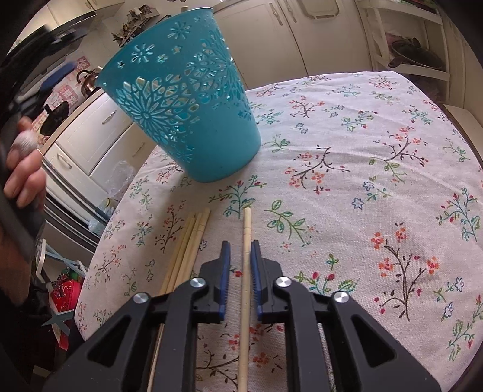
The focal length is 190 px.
Can you tell how far the desk at (362, 181) is from the camera? In centimetres, please.
around 12.1 cm

Pixel (385, 249) is how far from the camera? In centimetres, please.
around 8.6 cm

In terms of depth, which comes first from the camera: pixel (102, 274) or pixel (169, 143)?
pixel (169, 143)

How far into the scene is pixel (181, 229), counting from the camera? In centimetres, please.
around 17.6 cm

what is distance of pixel (319, 108) to the camera
In centimetres, please.
around 19.9 cm

